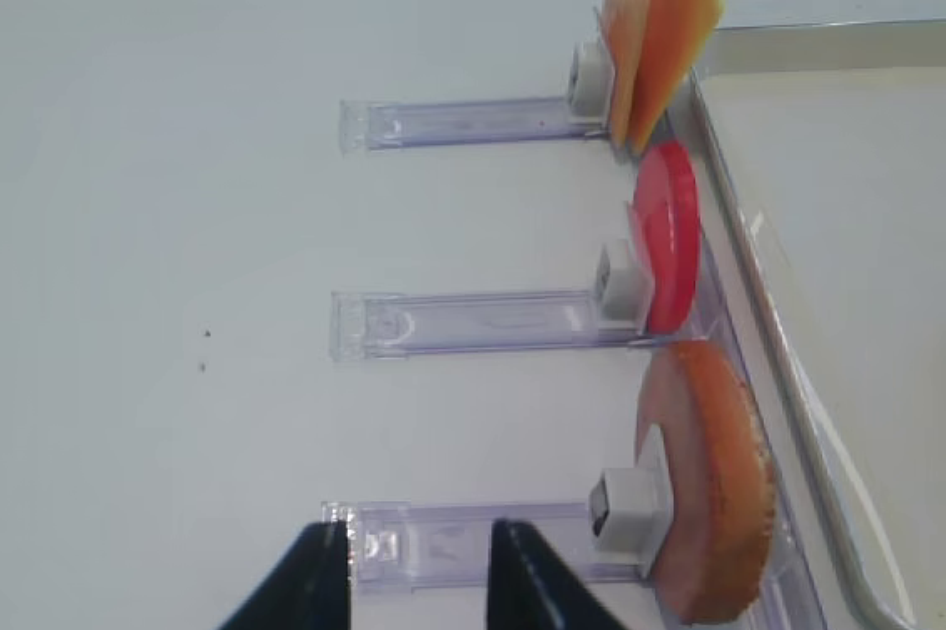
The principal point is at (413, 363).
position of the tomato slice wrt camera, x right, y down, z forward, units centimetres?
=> (10.4, -6.2, 33.9)
